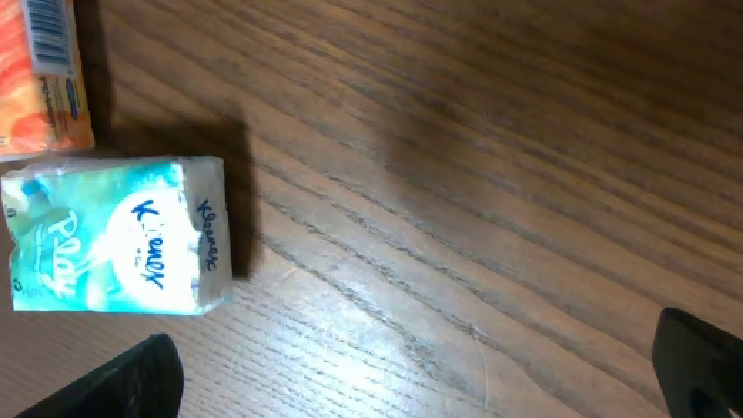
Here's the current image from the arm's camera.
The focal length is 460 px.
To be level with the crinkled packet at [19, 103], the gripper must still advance 80 millimeters.
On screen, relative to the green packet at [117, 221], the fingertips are lower.
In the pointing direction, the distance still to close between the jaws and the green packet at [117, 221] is 57 millimeters.
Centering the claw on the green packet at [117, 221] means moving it 92 millimeters left and 2 millimeters up.
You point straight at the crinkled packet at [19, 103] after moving 130 millimeters left and 35 millimeters up.
